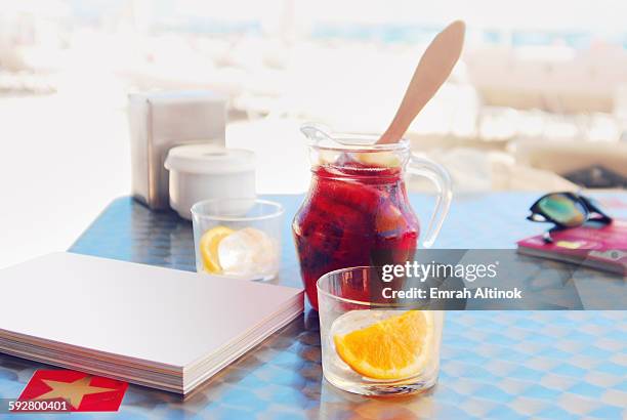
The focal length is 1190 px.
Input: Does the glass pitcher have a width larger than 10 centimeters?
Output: yes
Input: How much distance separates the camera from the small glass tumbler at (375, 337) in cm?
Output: roughly 84.0 centimeters
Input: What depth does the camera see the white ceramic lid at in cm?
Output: roughly 129.0 centimeters
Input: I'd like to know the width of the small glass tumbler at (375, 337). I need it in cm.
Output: roughly 7.6 centimeters
